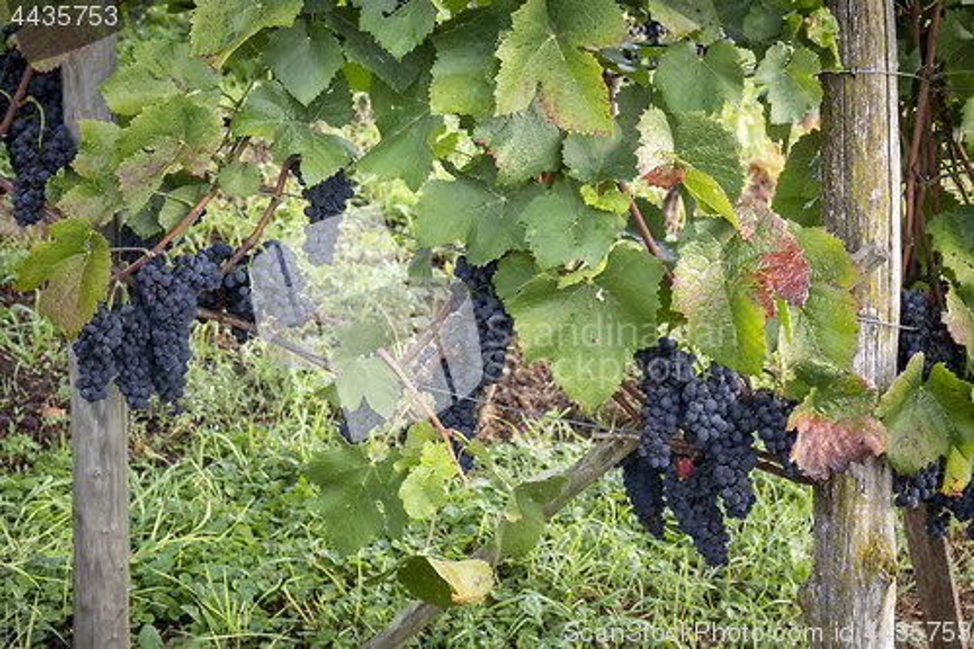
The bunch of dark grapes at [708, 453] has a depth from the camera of 1.49m.
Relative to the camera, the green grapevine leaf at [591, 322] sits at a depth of 1.32m.
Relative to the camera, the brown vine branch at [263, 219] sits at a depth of 1.43m.
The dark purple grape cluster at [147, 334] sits 1.46m from the camera.
